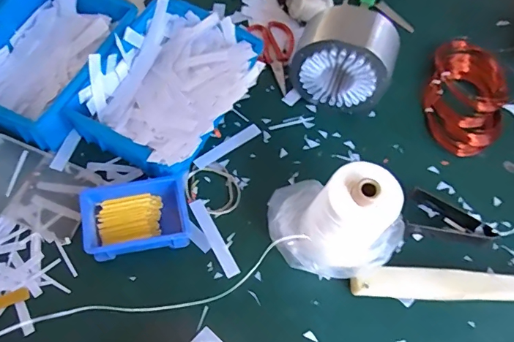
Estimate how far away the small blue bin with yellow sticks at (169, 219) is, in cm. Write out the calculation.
Endpoints: (81, 227), (187, 210)
Physical span ≈ 15.7 cm
Span in pixels = √((187 − 81)² + (227 − 210)²) = 107 px
Focal length ≈ 430 px
Depth = focal length × physical span ÷ span in pixels = 430 × 15.7 ÷ 107 = 63.1 cm
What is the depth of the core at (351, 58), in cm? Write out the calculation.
Endpoints: (291, 57), (397, 57)
Physical span ≈ 16.9 cm
Span in pixels = 397 − 291 = 106 px
Depth = focal length × physical span ÷ span in pixels = 430 × 16.9 ÷ 106 = 68.6 cm
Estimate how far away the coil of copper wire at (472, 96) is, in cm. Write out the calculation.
Endpoints: (464, 39), (464, 157)
Physical span ≈ 19.9 cm
Span in pixels = 157 − 39 = 118 px
Depth = focal length × physical span ÷ span in pixels = 430 × 19.9 ÷ 118 = 72.5 cm
